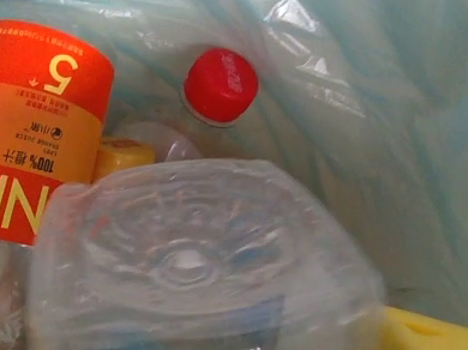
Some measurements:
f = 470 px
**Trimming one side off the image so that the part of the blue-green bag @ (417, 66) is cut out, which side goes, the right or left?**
right

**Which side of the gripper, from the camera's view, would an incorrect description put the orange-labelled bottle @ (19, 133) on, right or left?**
right

